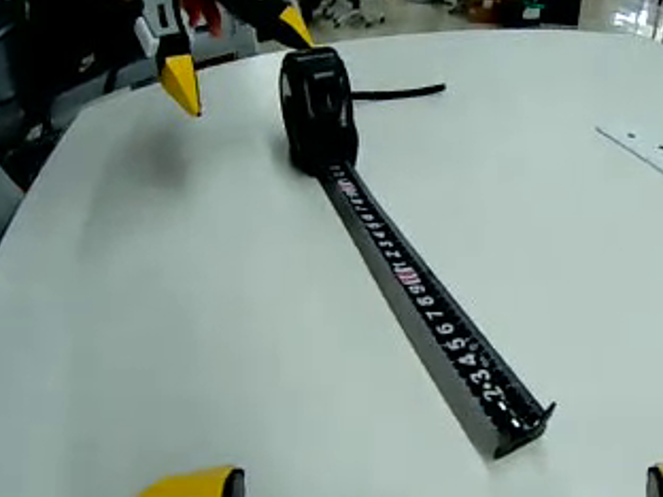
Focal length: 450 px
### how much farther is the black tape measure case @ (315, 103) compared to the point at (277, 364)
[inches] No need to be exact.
4

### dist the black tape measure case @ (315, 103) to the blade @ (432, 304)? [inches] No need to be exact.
7

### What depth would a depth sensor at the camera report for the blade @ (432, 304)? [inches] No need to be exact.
8

